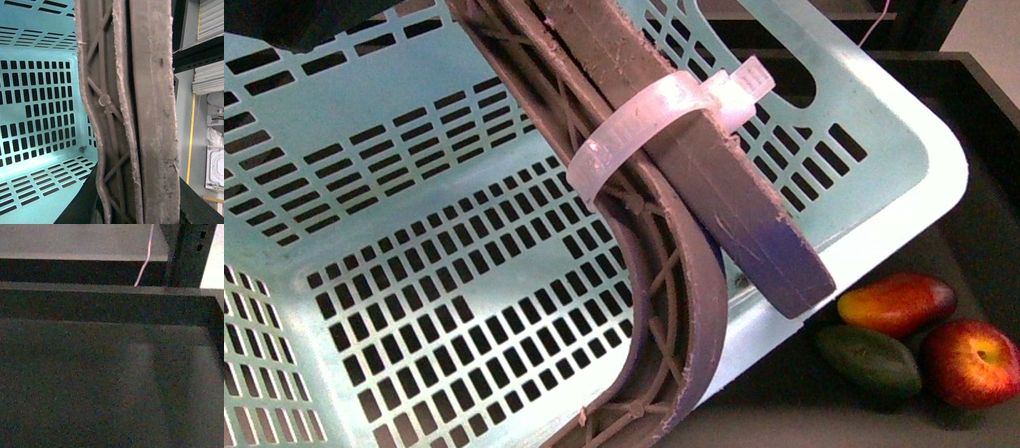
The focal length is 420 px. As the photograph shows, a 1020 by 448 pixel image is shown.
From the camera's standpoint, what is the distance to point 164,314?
819 millimetres

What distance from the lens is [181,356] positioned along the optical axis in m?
0.767

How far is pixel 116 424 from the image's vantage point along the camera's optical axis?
0.629 m

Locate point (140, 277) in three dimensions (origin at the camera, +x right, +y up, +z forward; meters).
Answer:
(0.057, 0.121, 0.880)

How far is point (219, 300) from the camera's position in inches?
31.57

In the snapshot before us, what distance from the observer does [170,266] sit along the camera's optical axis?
0.842 meters

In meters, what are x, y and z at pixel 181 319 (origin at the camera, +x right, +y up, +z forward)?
(0.127, 0.032, 0.828)

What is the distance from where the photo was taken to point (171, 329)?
0.828 metres

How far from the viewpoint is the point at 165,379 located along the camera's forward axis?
716 millimetres

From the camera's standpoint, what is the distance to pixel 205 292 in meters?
0.815

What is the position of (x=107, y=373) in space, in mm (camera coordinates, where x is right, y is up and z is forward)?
(-10, -61, 713)

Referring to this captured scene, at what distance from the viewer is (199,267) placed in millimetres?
808
